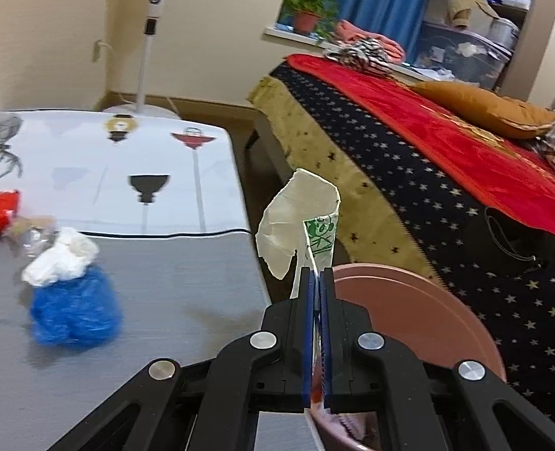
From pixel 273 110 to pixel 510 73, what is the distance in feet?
6.832

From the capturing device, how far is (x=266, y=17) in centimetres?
133.2

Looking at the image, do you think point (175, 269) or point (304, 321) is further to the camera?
point (175, 269)

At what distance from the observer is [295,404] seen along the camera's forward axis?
0.070 meters

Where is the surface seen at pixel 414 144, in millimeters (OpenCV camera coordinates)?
(207, -122, 450)

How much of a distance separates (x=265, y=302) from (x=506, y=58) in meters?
2.613

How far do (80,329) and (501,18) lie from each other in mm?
2962

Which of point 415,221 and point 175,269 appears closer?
point 175,269

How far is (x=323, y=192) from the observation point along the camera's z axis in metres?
0.162

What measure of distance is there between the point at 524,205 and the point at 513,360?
19.6cm

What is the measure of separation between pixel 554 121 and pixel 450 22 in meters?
1.487

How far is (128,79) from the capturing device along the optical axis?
133.2 centimetres

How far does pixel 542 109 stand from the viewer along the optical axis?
80.0 cm

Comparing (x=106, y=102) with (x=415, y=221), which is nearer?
(x=415, y=221)

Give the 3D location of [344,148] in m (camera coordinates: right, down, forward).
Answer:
(0.130, -0.151, 0.612)

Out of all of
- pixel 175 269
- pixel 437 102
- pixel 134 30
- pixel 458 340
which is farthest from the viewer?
pixel 134 30

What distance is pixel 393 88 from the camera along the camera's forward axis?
2.766ft

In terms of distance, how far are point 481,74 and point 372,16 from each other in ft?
3.039

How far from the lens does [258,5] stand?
1.281 m

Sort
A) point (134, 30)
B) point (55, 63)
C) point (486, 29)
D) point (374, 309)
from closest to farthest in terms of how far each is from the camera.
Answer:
point (374, 309) < point (55, 63) < point (134, 30) < point (486, 29)

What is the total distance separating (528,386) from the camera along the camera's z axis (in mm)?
240

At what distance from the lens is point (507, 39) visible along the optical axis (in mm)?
1736

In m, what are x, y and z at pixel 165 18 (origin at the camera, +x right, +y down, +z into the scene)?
(-0.543, -0.916, 1.198)
